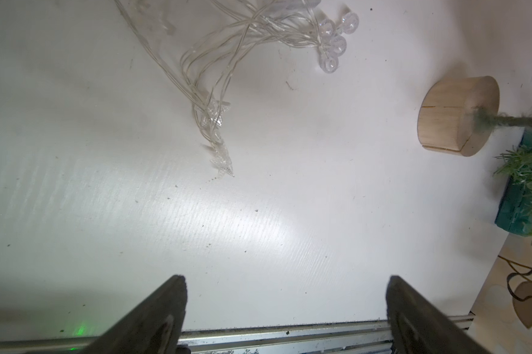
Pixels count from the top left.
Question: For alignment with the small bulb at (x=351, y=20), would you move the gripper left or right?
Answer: Right

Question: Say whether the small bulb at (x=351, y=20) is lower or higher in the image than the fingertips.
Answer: Higher

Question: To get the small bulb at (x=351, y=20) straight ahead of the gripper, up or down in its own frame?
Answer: Up

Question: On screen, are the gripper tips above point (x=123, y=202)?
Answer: No

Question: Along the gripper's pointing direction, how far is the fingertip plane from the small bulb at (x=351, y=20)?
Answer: 18.1 centimetres

